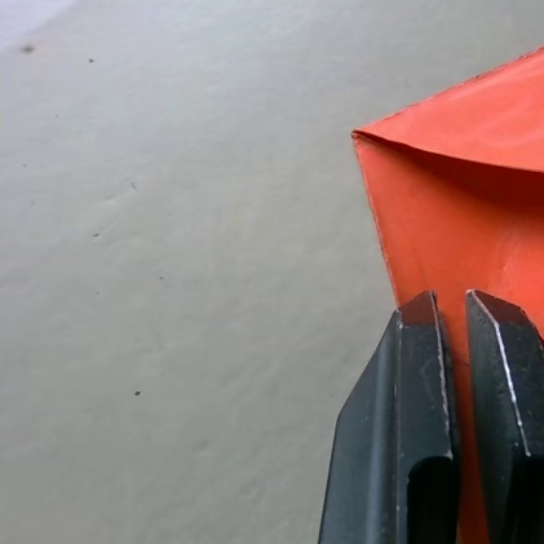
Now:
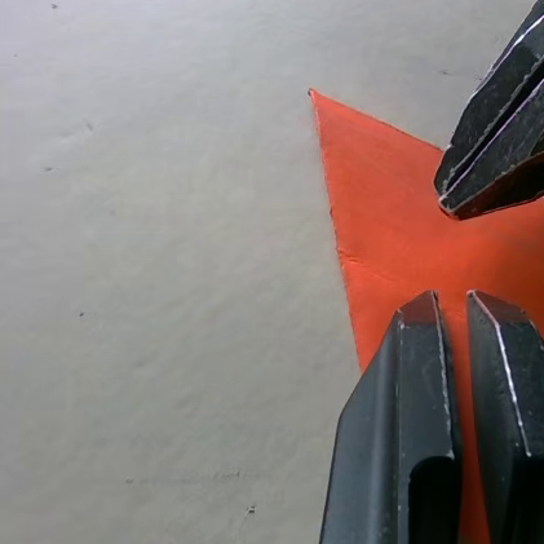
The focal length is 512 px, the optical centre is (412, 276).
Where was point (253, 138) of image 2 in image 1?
[299, 187]
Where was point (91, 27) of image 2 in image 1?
[128, 79]
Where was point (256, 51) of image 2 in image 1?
[294, 91]
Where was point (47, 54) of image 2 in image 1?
[87, 112]
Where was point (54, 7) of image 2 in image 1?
[92, 61]
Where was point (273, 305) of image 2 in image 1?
[333, 374]
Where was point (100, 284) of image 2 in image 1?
[153, 358]
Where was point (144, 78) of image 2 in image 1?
[183, 129]
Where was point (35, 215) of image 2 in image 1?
[84, 284]
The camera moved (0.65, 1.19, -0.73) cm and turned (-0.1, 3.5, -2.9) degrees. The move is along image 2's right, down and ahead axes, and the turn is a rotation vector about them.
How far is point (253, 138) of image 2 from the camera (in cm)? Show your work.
In image 1: (299, 187)
Lens distortion: small
With the camera's turn undone = (299, 187) rotated by (0.1, -3.5, 2.9) degrees = (270, 178)
Shift in y = 178 - 138 = 40 px
Pixels from centre = 178 - 276 = -98 px
Depth = (focal length * move down - pixels from centre * move ahead) / shift = (512 * 1.19 - (-98) * (-0.73)) / 40 = (609.28 - 71.54) / 40 = 537.74 / 40 = 13.4 cm
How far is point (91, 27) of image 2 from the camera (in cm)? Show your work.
In image 1: (128, 79)
Lens distortion: too large to triangulate
Estimated depth: about 15.0 cm
